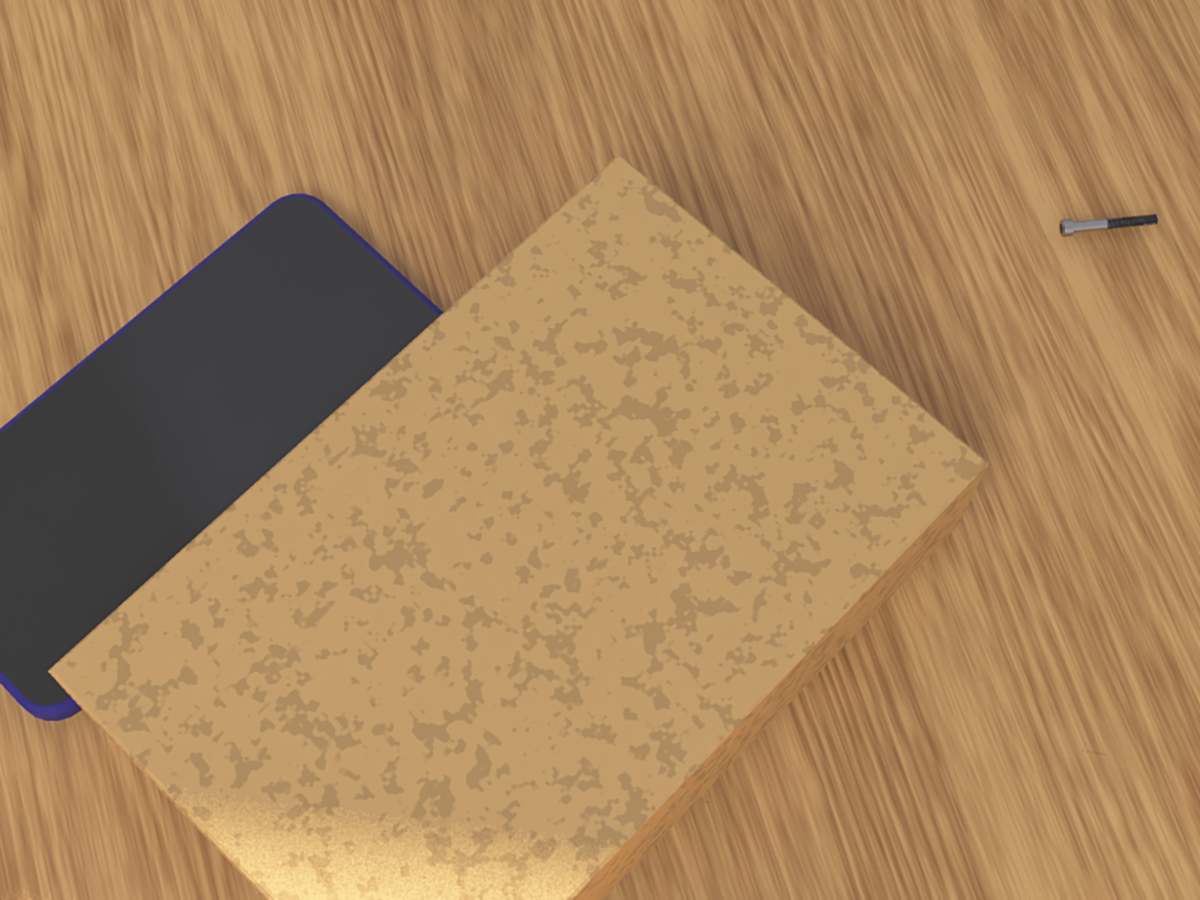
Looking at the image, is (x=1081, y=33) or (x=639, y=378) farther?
(x=1081, y=33)

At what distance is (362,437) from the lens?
455 millimetres

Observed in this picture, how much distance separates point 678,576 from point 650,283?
73 millimetres

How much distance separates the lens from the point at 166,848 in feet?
1.520

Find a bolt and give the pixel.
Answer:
(1105, 224)

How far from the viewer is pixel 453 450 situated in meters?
0.454

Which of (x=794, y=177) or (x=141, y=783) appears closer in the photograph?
(x=141, y=783)

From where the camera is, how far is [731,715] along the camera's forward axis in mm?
431

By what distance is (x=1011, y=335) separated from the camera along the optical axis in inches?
20.28

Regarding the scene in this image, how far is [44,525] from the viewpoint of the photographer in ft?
1.590

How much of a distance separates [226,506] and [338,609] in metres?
0.062

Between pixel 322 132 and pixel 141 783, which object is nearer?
pixel 141 783

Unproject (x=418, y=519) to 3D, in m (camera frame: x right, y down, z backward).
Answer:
(-0.041, 0.016, -0.447)

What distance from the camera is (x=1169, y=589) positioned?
1.605ft

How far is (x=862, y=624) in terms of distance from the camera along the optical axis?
481mm

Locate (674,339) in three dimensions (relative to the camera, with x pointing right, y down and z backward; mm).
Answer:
(17, -26, -465)

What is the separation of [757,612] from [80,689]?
0.488ft
